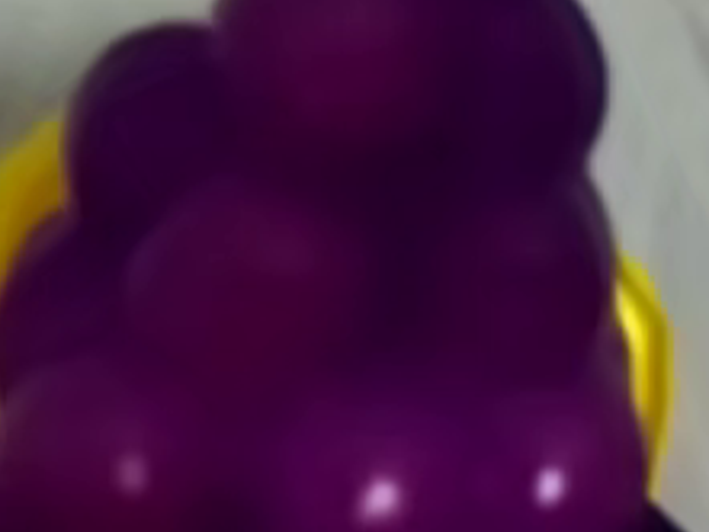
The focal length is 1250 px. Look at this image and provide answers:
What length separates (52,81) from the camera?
365 millimetres

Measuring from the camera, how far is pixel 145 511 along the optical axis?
0.089 m

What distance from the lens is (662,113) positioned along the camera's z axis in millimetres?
433

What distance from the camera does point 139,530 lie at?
0.089 metres

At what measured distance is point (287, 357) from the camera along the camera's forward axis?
0.090 m

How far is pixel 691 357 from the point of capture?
1.393 ft

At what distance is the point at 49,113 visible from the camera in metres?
0.363
